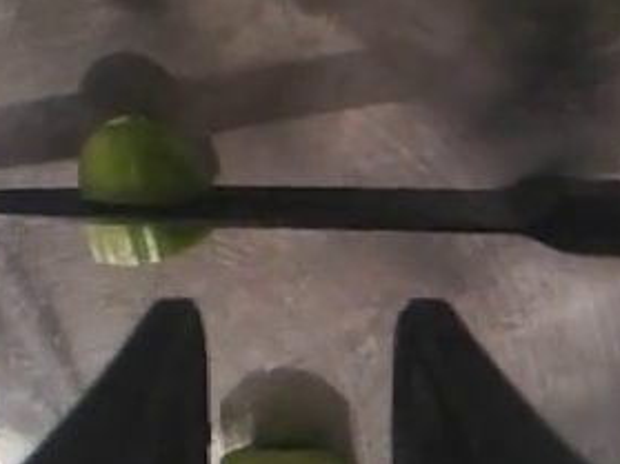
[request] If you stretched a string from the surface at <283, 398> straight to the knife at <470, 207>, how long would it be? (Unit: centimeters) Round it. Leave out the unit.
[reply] 5
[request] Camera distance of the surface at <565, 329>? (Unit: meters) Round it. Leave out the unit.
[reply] 0.21
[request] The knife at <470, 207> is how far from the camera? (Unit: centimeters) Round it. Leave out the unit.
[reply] 20
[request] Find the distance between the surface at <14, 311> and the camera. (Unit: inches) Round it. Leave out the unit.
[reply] 7
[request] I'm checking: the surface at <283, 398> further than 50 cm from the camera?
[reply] No
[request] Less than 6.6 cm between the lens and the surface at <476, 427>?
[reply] No
